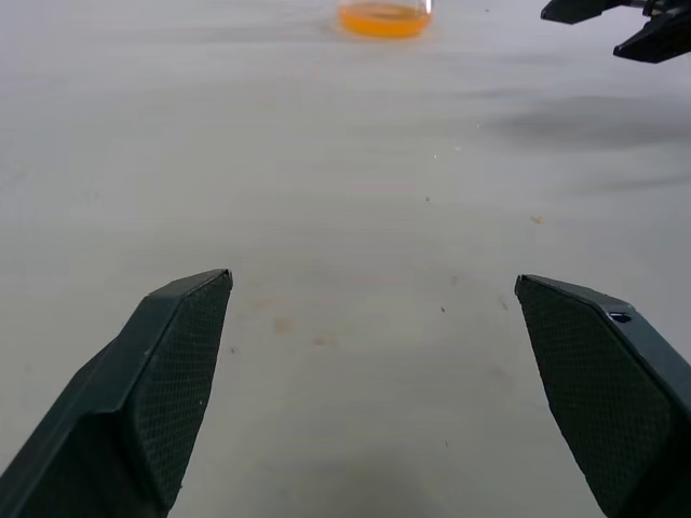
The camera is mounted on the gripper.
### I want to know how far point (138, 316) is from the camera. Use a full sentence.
The estimated depth of point (138, 316) from the camera is 7.1 centimeters.

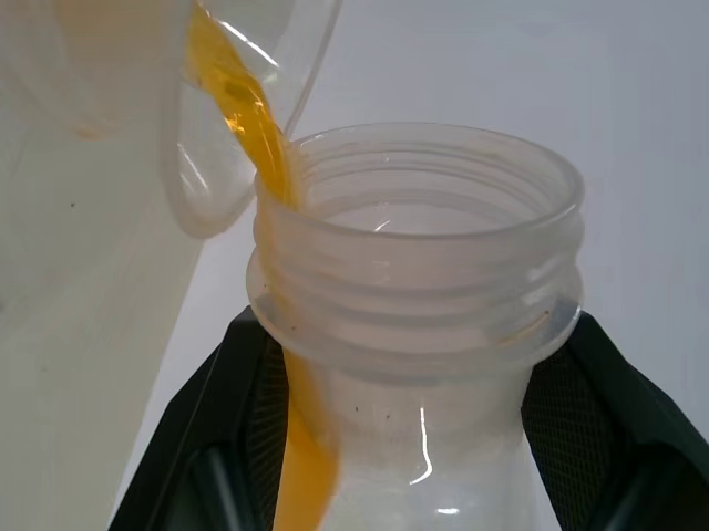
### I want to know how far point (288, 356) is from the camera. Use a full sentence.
The estimated depth of point (288, 356) from the camera is 7.3 centimeters.

